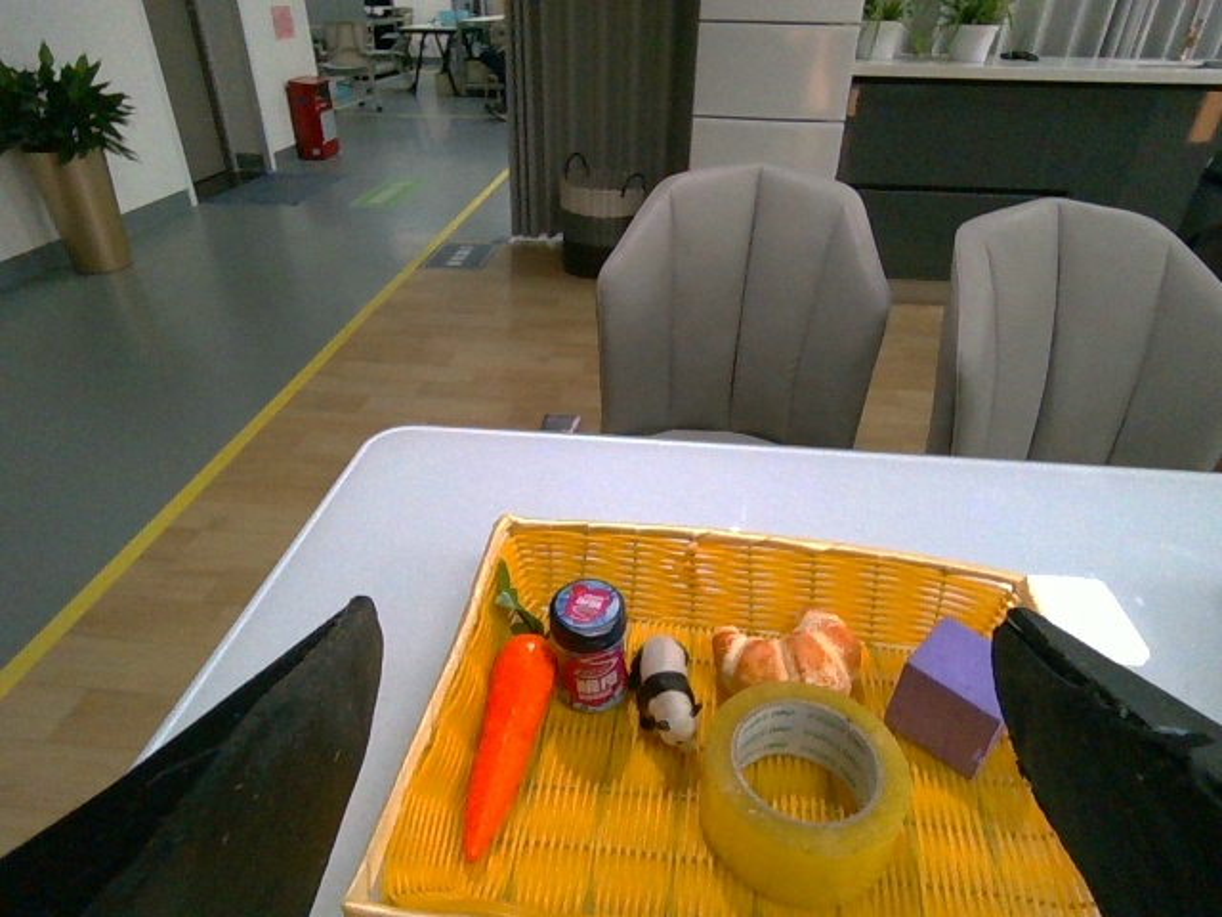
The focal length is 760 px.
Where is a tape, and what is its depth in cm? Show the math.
Pixel: (808, 864)
Edges: (703, 769), (904, 822)
Span in the image = √((904 − 703)² + (822 − 769)²) = 208 px
Actual span ≈ 10.2 cm
Depth = focal length × actual span / span in the image = 760 × 10.2 / 208 = 37.3 cm
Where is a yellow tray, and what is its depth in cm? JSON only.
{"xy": [600, 839], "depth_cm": 42.0}
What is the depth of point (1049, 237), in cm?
101.8
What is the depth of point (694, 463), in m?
0.783
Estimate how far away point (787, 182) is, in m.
1.087
